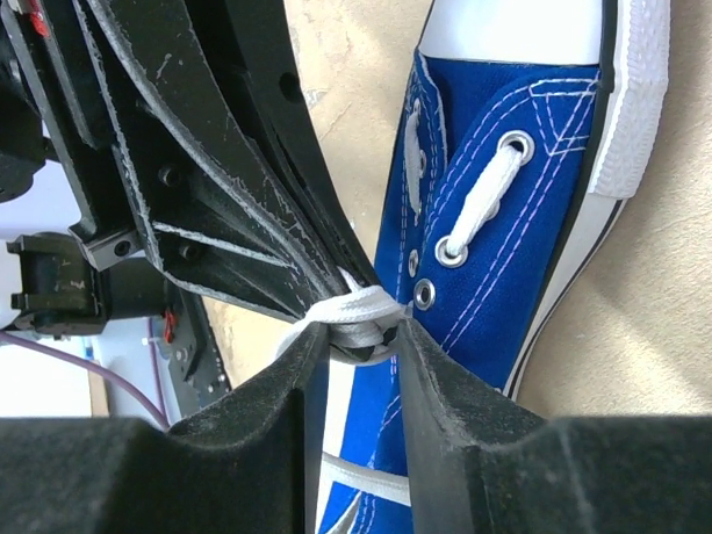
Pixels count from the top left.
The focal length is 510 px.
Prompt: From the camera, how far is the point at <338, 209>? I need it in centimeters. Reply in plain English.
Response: The point at <338, 209> sits about 15.0 cm away.

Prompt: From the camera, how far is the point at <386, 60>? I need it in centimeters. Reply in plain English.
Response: The point at <386, 60> sits about 24.4 cm away.

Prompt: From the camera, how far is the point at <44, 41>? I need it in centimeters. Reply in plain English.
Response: The point at <44, 41> sits about 12.8 cm away.

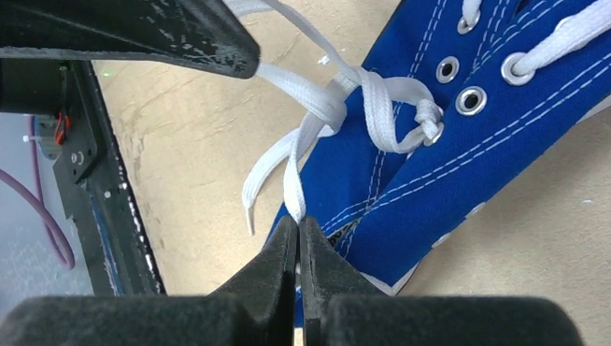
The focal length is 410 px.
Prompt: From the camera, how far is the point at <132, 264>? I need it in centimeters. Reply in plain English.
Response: The point at <132, 264> sits about 36.1 cm away.

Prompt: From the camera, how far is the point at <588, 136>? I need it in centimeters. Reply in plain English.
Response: The point at <588, 136> sits about 15.0 cm away.

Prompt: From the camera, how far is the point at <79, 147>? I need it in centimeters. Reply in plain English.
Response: The point at <79, 147> sits about 39.9 cm away.

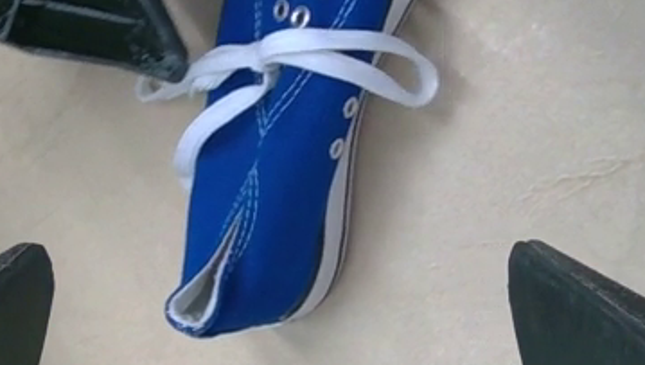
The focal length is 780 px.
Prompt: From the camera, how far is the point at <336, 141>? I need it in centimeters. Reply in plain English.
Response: The point at <336, 141> sits about 30.6 cm away.

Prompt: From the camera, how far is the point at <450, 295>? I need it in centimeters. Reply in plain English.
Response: The point at <450, 295> sits about 32.5 cm away.

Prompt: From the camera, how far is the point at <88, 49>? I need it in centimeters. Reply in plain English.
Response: The point at <88, 49> sits about 32.2 cm away.

